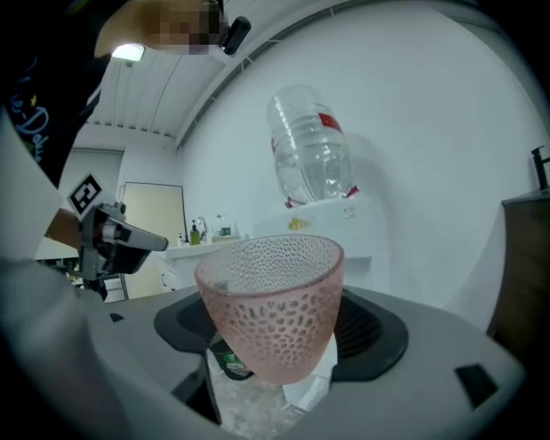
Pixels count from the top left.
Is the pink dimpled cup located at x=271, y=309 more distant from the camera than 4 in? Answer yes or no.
no

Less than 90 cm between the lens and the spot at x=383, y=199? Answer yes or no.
yes

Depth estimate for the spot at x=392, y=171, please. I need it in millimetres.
roughly 393 mm

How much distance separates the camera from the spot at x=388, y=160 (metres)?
roughly 0.398 m

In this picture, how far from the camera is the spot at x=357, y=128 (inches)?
roughly 18.2 in

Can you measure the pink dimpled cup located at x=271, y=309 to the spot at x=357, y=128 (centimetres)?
roughly 71.9 cm

